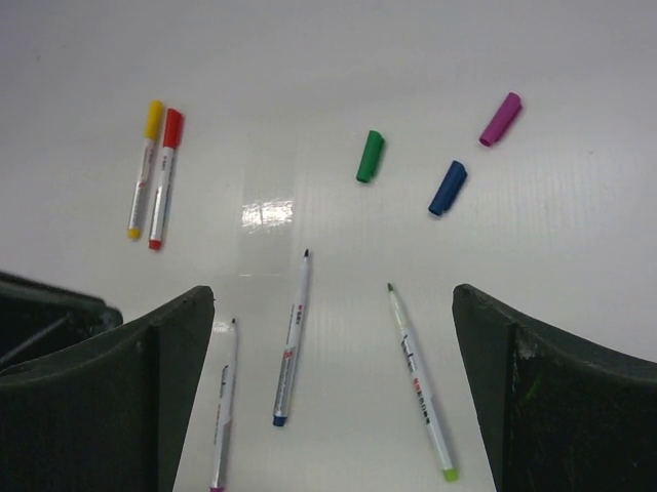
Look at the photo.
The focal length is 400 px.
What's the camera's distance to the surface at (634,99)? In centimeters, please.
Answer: ~28 cm.
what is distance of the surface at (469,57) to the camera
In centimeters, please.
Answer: ~32 cm.
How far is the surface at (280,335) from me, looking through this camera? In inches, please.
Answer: ~12 in.
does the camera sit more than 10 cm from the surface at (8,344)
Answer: Yes.
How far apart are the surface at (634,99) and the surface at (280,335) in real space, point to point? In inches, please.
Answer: ~12 in.
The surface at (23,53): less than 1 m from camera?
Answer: Yes.
